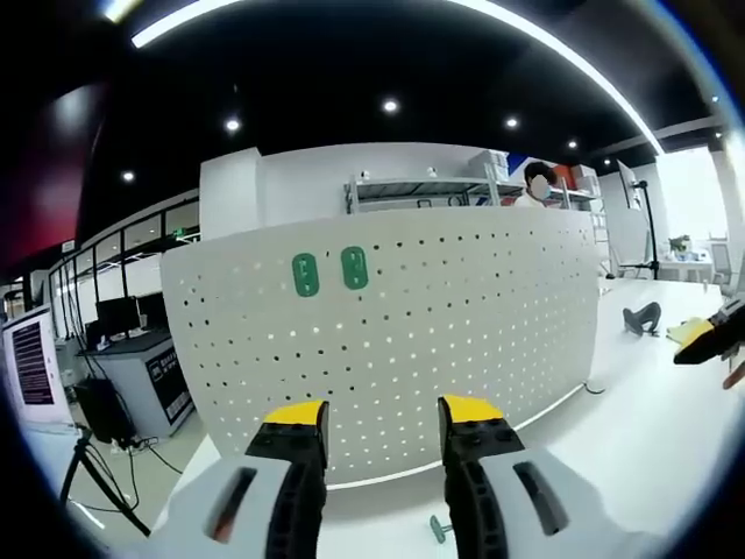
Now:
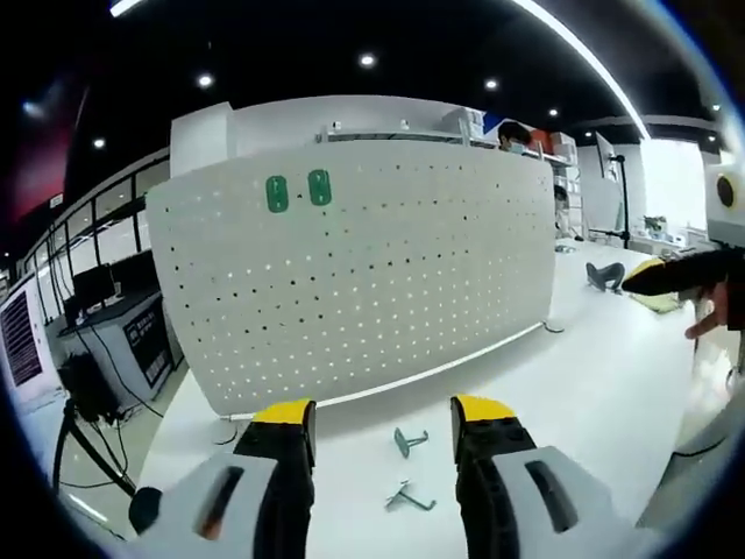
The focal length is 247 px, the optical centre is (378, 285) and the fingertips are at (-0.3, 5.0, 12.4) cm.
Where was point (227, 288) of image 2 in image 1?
[248, 353]
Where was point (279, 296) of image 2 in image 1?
[306, 365]
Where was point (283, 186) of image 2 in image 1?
[312, 267]
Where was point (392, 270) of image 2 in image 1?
[432, 340]
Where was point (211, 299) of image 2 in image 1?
[229, 363]
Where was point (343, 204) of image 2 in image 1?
[379, 282]
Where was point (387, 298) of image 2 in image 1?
[427, 369]
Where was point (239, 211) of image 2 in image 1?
[263, 290]
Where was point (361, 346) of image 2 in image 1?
[397, 419]
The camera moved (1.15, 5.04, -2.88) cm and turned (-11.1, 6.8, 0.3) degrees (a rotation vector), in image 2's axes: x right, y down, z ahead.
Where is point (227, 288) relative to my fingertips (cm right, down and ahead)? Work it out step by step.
Same point in image 1: (248, 353)
Lens distortion: too large to triangulate
Depth by eye: about 26.7 cm
Right of the camera: about -18.9 cm
Down from the camera: about 0.4 cm
Offset = (right, down, depth) - fingertips = (-18.9, 0.4, 26.7) - (-0.3, 5.0, 12.4) = (-18.6, -4.6, 14.3) cm
Between the fingers? no
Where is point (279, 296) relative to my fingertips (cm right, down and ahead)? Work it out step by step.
Same point in image 1: (306, 365)
Lens distortion: too large to triangulate
Depth by eye: about 29.2 cm
Right of the camera: about -12.4 cm
Down from the camera: about 1.4 cm
Offset = (right, down, depth) - fingertips = (-12.4, 1.4, 29.2) - (-0.3, 5.0, 12.4) = (-12.1, -3.6, 16.8) cm
Between the fingers? no
